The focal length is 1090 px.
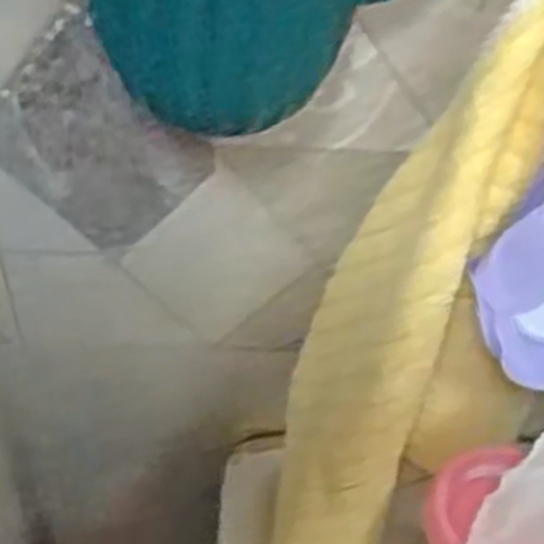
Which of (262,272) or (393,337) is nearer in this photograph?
(393,337)

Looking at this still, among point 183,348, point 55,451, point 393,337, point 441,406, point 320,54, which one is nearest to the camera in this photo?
point 320,54

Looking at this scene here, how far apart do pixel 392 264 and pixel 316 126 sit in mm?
64

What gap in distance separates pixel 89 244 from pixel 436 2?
20.1 cm

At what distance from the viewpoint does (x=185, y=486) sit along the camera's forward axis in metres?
0.670

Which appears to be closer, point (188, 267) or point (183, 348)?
point (188, 267)

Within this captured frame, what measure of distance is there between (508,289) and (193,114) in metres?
0.142

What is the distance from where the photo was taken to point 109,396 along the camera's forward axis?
2.003 feet

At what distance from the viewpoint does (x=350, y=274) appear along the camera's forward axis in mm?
484

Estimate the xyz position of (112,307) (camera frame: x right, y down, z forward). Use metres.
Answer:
(-0.080, 0.018, 0.548)

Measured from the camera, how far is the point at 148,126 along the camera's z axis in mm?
447

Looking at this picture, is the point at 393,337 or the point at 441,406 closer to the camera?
the point at 393,337

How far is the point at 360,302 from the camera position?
0.475m

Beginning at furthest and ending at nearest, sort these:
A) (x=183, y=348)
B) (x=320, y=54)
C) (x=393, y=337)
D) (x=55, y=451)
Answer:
(x=55, y=451) → (x=183, y=348) → (x=393, y=337) → (x=320, y=54)

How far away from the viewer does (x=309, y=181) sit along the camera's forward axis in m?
0.470

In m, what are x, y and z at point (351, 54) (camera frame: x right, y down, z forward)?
(0.030, -0.082, 0.412)

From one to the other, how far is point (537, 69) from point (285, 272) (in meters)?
0.183

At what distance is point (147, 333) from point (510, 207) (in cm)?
22.1

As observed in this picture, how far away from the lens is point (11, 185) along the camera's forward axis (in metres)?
0.476

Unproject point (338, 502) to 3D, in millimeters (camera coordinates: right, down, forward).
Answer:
(31, 105, 495)

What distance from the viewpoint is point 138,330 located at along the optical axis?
563 millimetres

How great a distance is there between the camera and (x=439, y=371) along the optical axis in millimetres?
476

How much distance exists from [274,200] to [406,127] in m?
0.069
